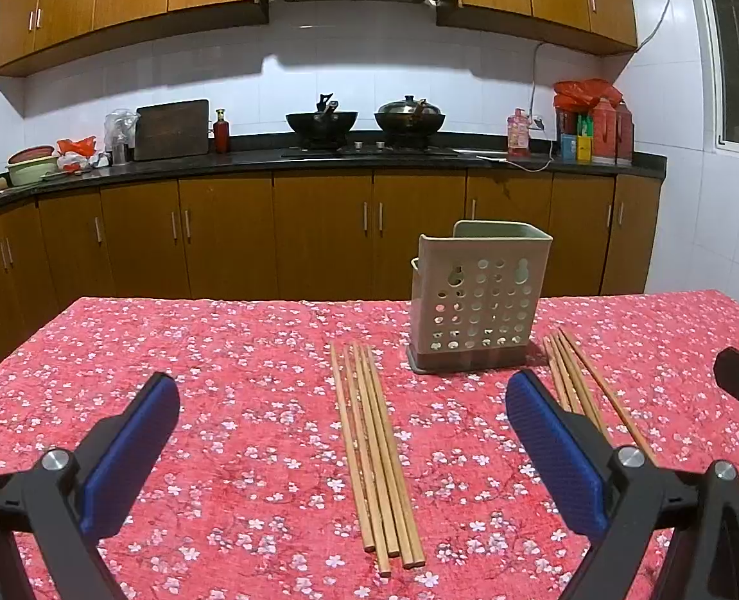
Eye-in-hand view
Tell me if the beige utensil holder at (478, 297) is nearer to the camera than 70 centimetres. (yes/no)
yes
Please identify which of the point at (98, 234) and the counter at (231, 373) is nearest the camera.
the counter at (231, 373)
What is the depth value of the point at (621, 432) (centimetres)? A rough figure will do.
30 centimetres
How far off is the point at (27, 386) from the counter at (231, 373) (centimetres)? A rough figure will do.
25 centimetres
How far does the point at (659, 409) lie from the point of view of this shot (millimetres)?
314 millimetres
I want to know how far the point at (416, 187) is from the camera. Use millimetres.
1482 millimetres
